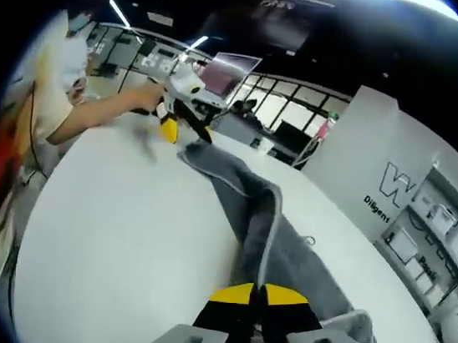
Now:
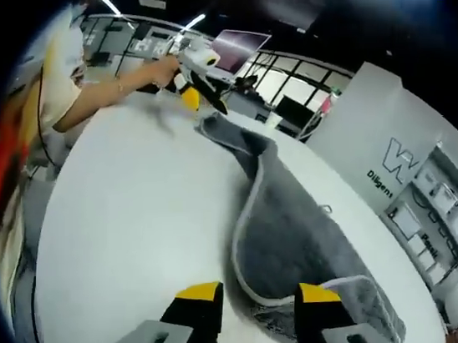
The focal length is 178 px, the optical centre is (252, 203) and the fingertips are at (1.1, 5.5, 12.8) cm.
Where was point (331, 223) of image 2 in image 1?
[312, 256]
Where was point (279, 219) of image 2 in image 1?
[261, 254]
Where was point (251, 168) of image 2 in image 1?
[229, 197]
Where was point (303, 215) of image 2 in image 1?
[283, 249]
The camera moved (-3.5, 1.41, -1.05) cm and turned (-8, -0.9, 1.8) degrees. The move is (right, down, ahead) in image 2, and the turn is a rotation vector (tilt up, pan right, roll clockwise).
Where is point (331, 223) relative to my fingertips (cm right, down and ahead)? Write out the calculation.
In image 1: (312, 256)
Lens distortion: too large to triangulate
Estimated depth ≈ 33.4 cm
Right of the camera ≈ 16.0 cm
Down from the camera ≈ 3.9 cm
From the fingertips = (right, down, depth) − fingertips = (16.0, 3.9, 33.4) − (1.1, 5.5, 12.8) = (14.9, -1.6, 20.6) cm
Between the fingers? no
